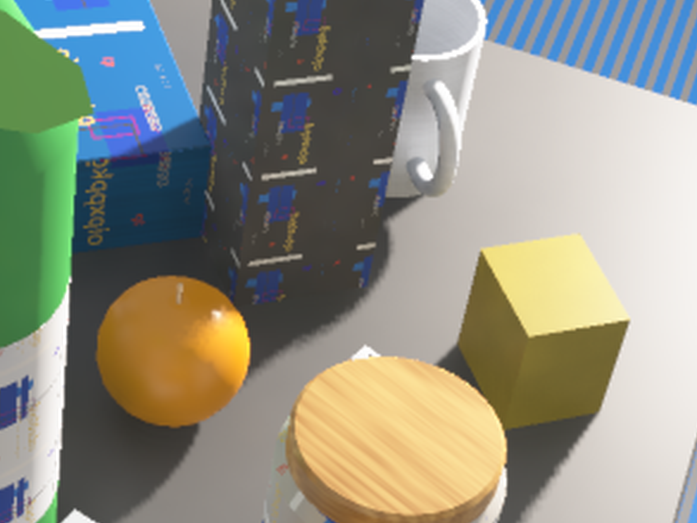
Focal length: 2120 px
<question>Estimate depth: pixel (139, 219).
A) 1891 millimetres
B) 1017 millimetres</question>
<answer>B</answer>
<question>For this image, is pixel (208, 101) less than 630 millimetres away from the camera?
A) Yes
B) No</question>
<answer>B</answer>
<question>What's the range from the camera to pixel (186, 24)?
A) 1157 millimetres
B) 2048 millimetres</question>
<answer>A</answer>
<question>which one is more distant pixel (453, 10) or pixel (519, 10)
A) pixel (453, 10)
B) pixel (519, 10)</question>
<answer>B</answer>
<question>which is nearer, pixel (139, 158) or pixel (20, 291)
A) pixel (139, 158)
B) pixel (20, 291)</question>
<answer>B</answer>
